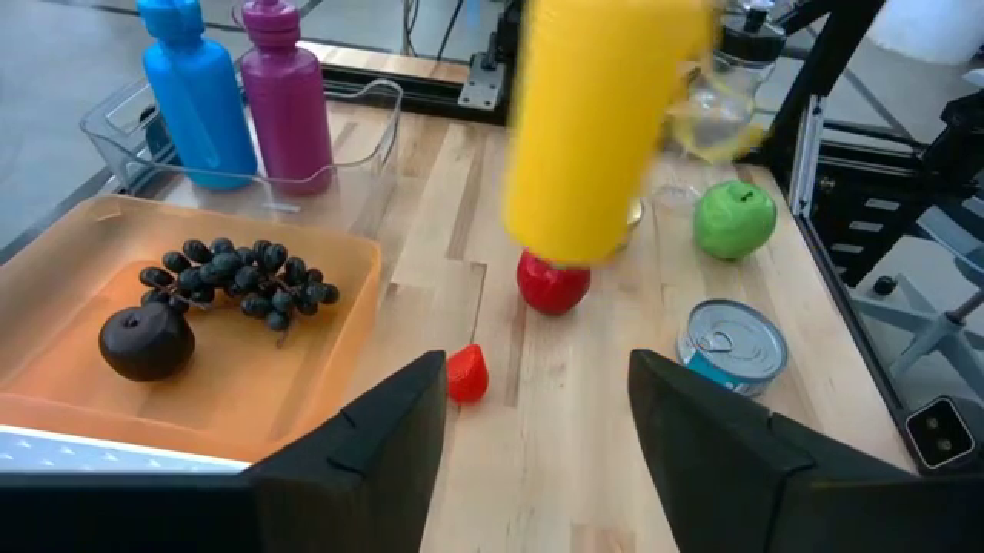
Prompt: Suppose an object were set at the exact midpoint of the dark round fruit located at column 145, row 335 and the red tomato located at column 555, row 286. Would it show up right of the dark round fruit located at column 145, row 335 in the image?
a. no b. yes
Response: b

Prompt: If you packed items into a bag while scanning the picture left to right, would the dark round fruit located at column 145, row 335 go in after the red tomato located at column 555, row 286?
a. yes b. no
Response: b

